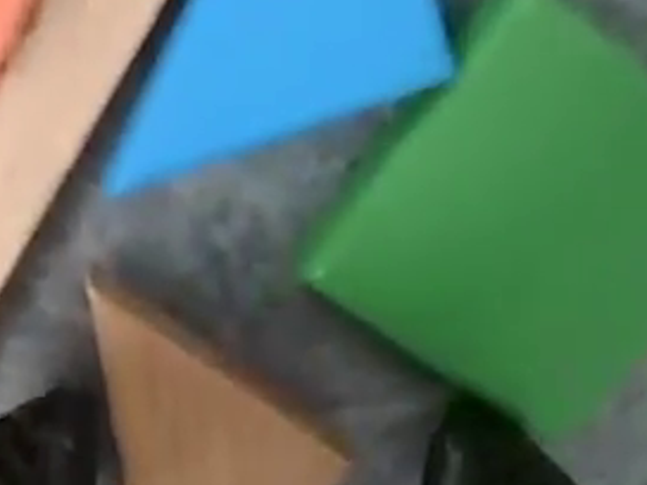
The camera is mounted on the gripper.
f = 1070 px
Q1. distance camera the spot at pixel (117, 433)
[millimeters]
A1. 109 millimeters

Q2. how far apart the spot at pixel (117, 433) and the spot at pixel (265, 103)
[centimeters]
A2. 3.8 centimeters

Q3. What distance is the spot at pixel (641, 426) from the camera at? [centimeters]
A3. 12.7 centimeters

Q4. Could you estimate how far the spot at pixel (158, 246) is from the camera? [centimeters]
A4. 11.0 centimeters

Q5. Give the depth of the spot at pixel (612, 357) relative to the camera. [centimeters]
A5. 11.3 centimeters

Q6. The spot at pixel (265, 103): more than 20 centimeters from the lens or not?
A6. No

